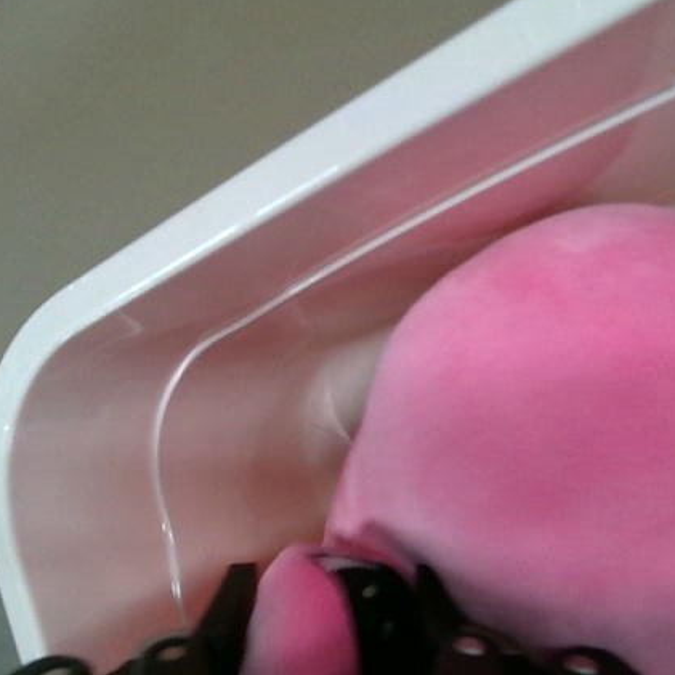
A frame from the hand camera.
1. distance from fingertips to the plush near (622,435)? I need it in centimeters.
I'd put it at 8.4 cm.
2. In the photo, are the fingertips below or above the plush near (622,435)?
The fingertips appear below the plush near (622,435) in the photo.
